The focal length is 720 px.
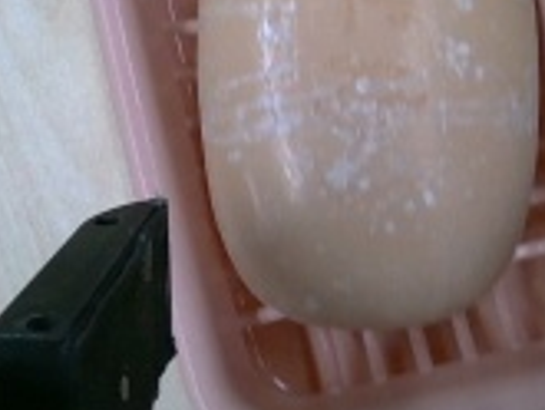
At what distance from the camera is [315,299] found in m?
0.113

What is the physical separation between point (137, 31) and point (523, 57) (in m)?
0.065

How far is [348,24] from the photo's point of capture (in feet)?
0.353

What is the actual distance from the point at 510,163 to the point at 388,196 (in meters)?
0.020

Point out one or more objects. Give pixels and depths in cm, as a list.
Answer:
- soap [371, 61]: 10.7 cm

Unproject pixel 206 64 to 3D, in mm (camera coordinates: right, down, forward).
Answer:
(-11, -23, 119)

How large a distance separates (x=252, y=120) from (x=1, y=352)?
5.8 centimetres

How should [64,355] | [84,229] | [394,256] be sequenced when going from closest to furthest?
[64,355]
[84,229]
[394,256]

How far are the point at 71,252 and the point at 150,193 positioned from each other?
0.139 ft

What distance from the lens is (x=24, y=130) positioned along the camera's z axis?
163 mm

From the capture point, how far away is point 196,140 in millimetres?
127

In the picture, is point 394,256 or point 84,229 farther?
point 394,256

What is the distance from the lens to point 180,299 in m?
0.122

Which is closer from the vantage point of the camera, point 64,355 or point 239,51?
point 64,355

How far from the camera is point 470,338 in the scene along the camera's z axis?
12.9cm

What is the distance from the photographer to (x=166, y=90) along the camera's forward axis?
12.6cm

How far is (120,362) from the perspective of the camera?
7.7 centimetres

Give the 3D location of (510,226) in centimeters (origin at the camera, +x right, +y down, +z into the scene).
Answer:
(3.8, 0.3, 11.1)
